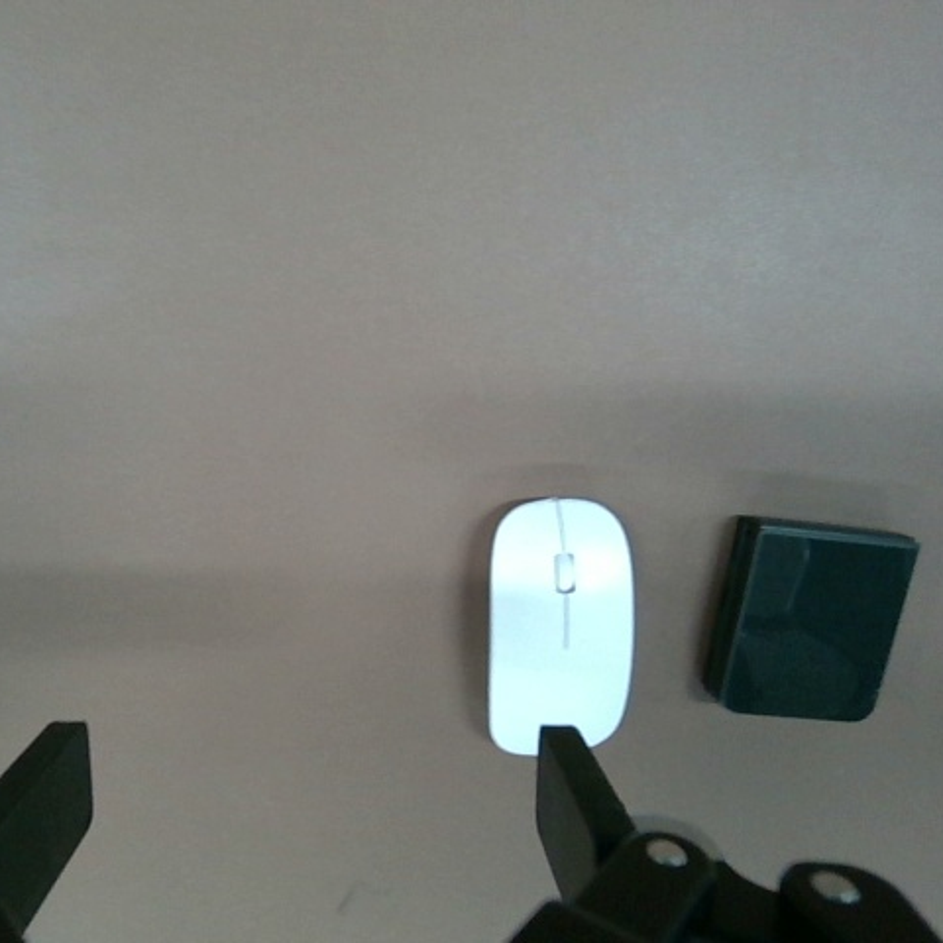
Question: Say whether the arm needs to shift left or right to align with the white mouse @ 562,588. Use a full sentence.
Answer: For alignment with the white mouse @ 562,588, the direction of travel is right.

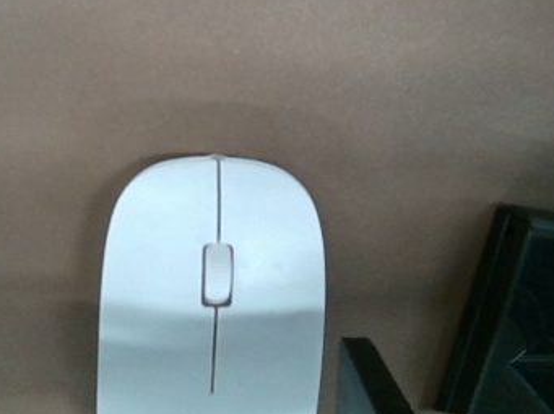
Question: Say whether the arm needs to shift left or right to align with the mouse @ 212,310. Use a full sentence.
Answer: For alignment with the mouse @ 212,310, the direction of travel is right.

